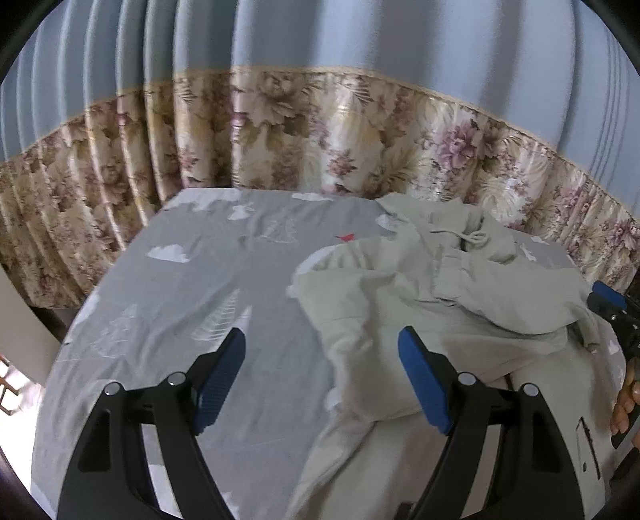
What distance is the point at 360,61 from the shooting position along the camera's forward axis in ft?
1.000

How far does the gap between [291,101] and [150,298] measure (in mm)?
453

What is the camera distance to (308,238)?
1.169ft

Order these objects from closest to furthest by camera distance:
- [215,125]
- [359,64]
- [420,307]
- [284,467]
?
[284,467] → [420,307] → [359,64] → [215,125]

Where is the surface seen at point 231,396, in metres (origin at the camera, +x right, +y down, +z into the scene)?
(-0.078, 0.117, 0.183)

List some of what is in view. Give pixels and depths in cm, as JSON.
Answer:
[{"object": "hoodie", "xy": [460, 304], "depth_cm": 24.1}]

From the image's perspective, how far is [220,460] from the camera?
0.137 meters

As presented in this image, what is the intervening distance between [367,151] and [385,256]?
0.236m

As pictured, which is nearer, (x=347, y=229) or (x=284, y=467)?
(x=284, y=467)

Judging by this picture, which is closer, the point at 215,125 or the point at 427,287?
the point at 427,287

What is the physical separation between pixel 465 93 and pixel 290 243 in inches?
18.32

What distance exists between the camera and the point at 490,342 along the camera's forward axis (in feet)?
0.637

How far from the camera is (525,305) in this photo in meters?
0.213

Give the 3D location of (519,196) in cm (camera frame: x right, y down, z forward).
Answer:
(52.3, -17.5, 47.5)

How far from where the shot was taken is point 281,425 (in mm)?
169

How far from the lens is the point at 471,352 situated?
0.193 meters

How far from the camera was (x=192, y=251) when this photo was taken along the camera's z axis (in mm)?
315

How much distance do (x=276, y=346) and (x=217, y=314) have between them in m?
0.075
